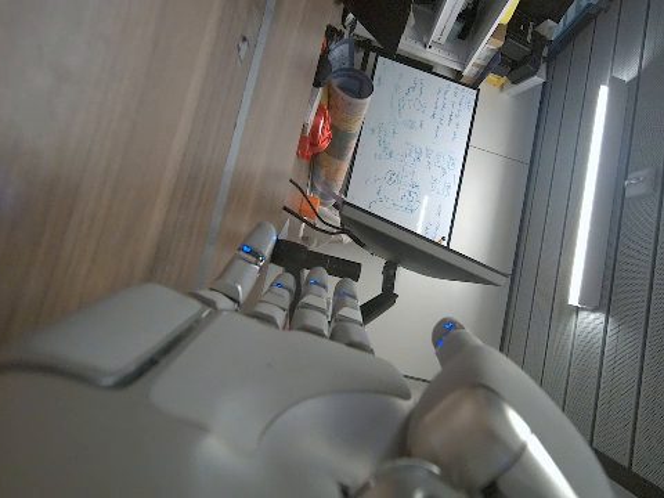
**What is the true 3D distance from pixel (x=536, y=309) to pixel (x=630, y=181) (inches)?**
33.3 inches

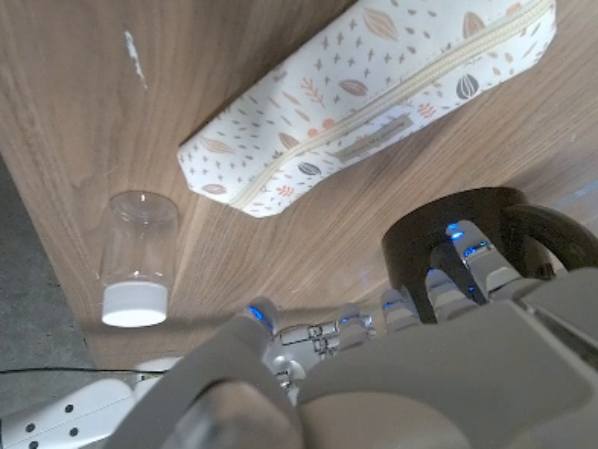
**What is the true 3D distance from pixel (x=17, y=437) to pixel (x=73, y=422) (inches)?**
2.0 inches

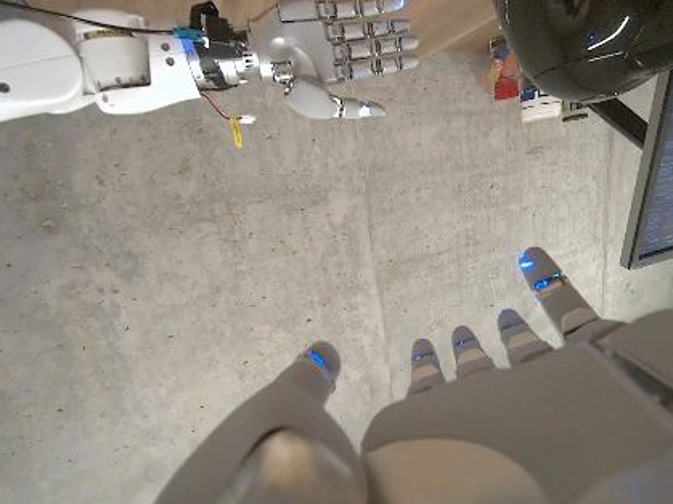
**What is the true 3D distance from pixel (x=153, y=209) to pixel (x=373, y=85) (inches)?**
24.5 inches

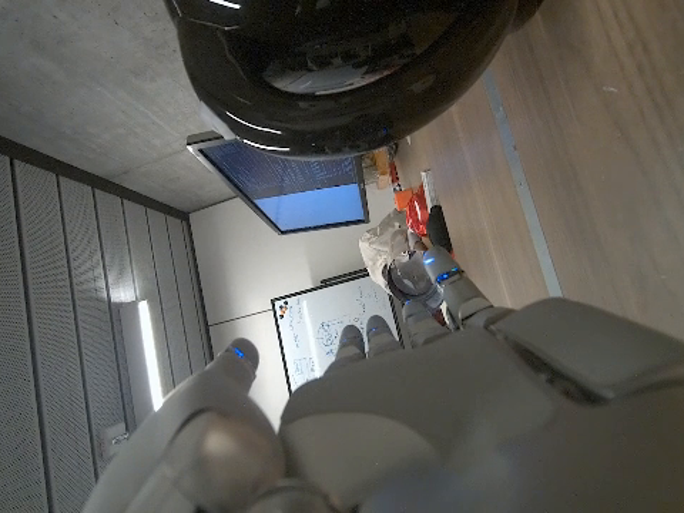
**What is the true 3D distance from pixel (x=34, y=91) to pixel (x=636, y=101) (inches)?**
64.4 inches

